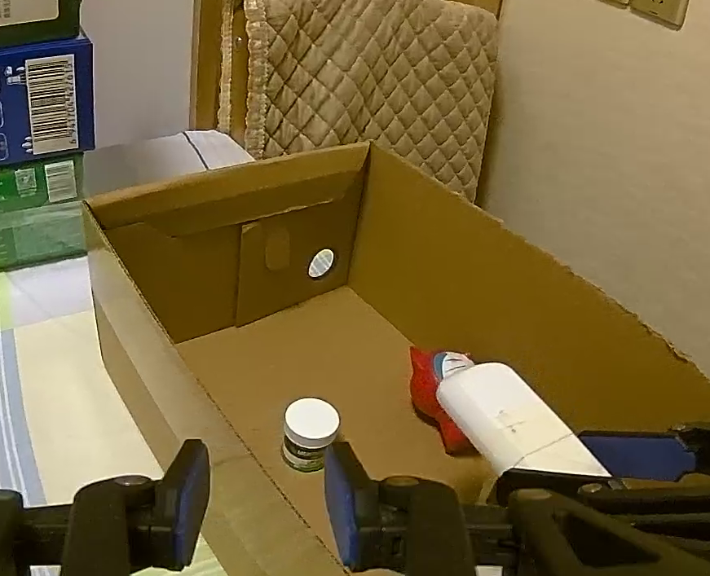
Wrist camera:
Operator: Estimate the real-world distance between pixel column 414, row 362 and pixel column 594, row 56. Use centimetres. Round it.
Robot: My estimate is 63 cm.
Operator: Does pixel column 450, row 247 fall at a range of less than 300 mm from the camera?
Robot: no
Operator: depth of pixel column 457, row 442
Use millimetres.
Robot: I'd estimate 363 mm.
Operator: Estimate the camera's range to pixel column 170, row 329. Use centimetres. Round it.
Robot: 40 cm, roughly.
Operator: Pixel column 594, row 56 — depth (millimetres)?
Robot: It's about 780 mm away.
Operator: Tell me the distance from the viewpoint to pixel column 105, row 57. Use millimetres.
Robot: Pixel column 105, row 57 sits about 967 mm away.
